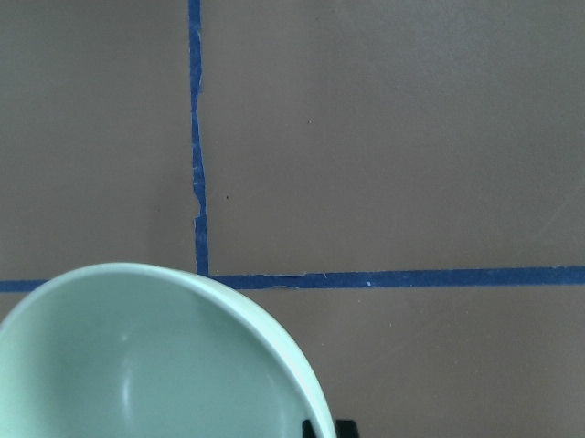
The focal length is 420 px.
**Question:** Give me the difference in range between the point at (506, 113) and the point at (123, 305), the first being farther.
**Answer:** 2.0 in

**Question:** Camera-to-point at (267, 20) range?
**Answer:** 11.1 in

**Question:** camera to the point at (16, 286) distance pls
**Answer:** 13.6 in

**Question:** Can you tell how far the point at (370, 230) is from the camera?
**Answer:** 10.2 in

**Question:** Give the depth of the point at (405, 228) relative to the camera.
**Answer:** 9.9 in

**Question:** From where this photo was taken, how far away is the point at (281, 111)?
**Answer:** 11.0 in

